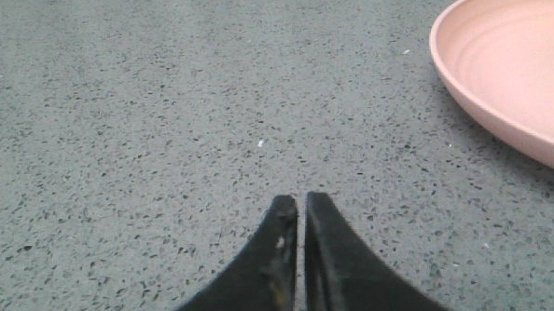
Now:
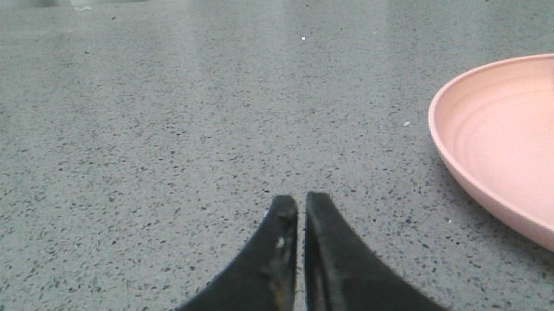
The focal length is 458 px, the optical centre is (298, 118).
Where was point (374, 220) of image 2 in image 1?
[372, 146]
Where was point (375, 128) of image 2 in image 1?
[373, 57]
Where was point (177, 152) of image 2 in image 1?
[167, 85]
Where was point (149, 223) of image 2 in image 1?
[140, 156]
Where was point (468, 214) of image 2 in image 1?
[469, 138]
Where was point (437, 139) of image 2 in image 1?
[439, 61]
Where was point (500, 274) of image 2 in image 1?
[502, 195]
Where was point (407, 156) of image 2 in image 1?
[406, 84]
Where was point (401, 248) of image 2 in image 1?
[400, 172]
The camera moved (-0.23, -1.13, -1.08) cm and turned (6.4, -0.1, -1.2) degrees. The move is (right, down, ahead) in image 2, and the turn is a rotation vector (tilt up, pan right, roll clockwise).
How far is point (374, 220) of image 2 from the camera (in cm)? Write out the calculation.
Match in image 1: (372, 146)
Lens distortion: small
With the camera's turn undone = (372, 146) rotated by (-6.4, 0.1, 1.2) degrees = (373, 200)
Shift in y = 200 − 220 = -20 px
Pixels from centre = 200 − 118 = 82 px
Depth = (focal length × move down − pixels from centre × move ahead) ÷ shift = (458 × (-1.13) − 82 × (-1.08)) ÷ (-20) = (-517.54 − (-88.56)) ÷ (-20) = -428.98 ÷ (-20) = 21.4 cm
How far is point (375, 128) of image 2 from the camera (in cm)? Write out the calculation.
Match in image 1: (373, 57)
Lens distortion: small
With the camera's turn undone = (373, 57) rotated by (-6.4, 0.1, 1.2) degrees = (374, 110)
Shift in y = 110 − 128 = -18 px
Pixels from centre = 110 − 118 = -8 px
Depth = (focal length × move down − pixels from centre × move ahead) ÷ shift = (458 × (-1.13) − (-8) × (-1.08)) ÷ (-18) = (-517.54 − 8.64) ÷ (-18) = -526.18 ÷ (-18) = 29.2 cm
